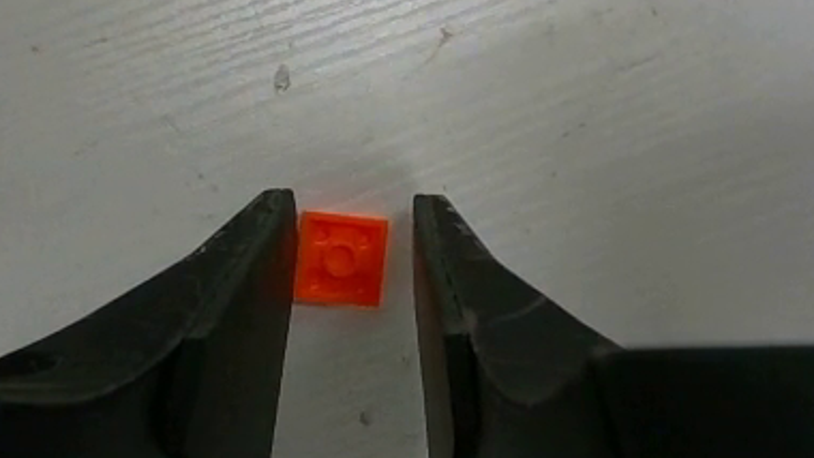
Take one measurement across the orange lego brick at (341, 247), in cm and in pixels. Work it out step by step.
Physical size ≈ 1.6 cm
Edges: (336, 303), (345, 214)
Size in pixels = sqrt((345 - 336)^2 + (303 - 214)^2) = 89 px
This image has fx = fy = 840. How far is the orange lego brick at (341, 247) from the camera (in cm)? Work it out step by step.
Depth = focal length * physical size / size in pixels = 840 * 1.6 / 89 = 15.1 cm
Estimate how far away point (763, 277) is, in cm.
17.0
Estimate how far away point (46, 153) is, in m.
0.149
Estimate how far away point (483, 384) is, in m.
0.068
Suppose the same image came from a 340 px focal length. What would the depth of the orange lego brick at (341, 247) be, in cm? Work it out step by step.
Depth = focal length * physical size / size in pixels = 340 * 1.6 / 89 = 6.1 cm
